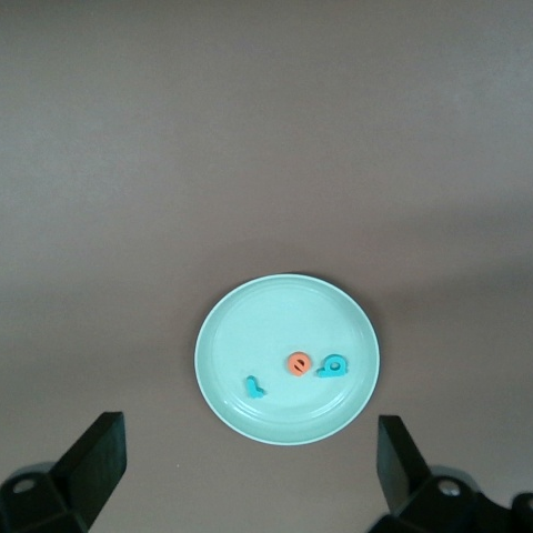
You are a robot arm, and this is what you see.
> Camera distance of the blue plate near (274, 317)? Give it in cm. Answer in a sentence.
In camera coordinates, the blue plate near (274, 317) has a depth of 46.8 cm.
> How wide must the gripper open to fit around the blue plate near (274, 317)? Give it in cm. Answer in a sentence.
The span of the blue plate near (274, 317) from edge to edge is 19.8 cm.
